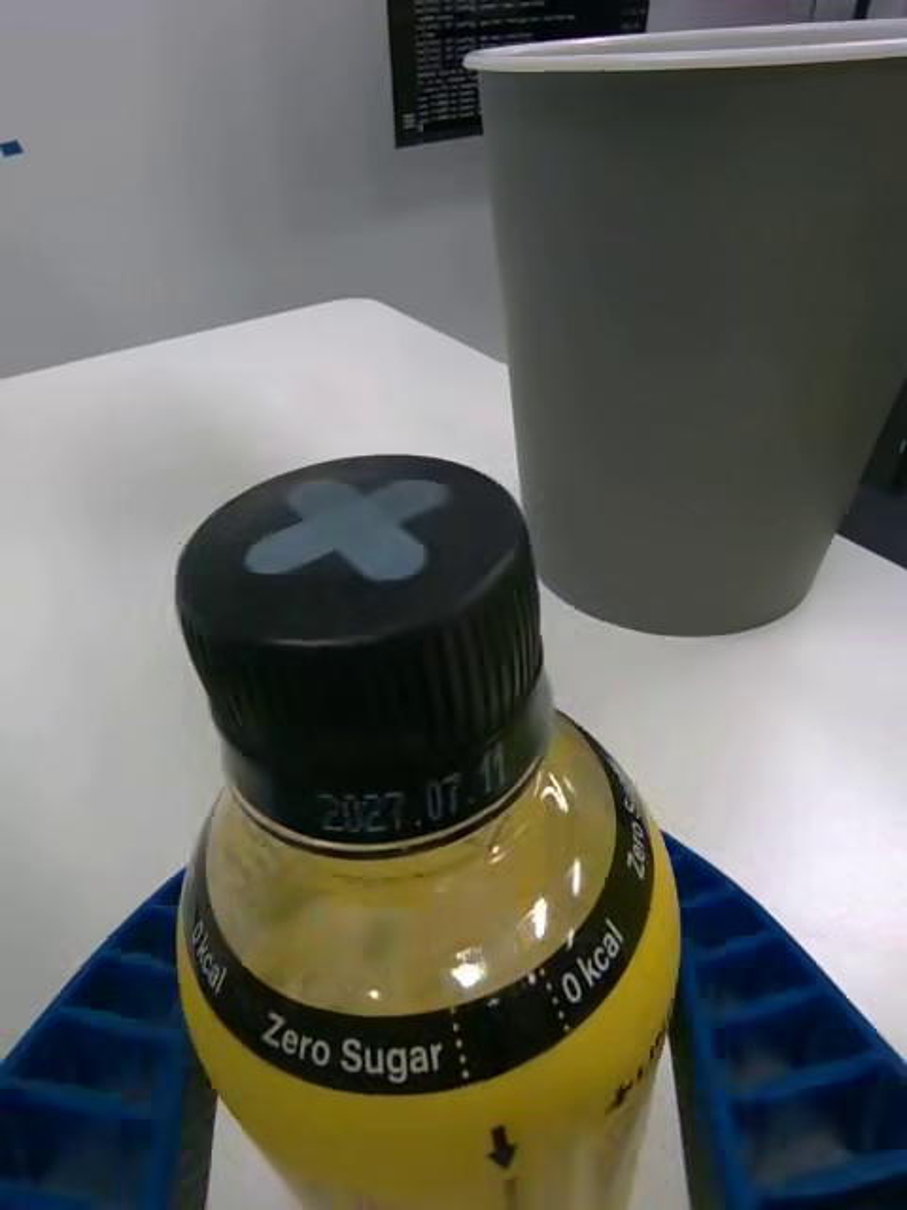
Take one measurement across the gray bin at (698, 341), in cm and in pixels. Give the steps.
True span ≈ 29.0 cm
Edge pixels: (685, 32), (721, 634)
Apparent span = √((721 − 685)² + (634 − 32)²) = 603 px
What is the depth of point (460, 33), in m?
1.233
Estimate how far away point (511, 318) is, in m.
0.322
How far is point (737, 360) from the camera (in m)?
0.262
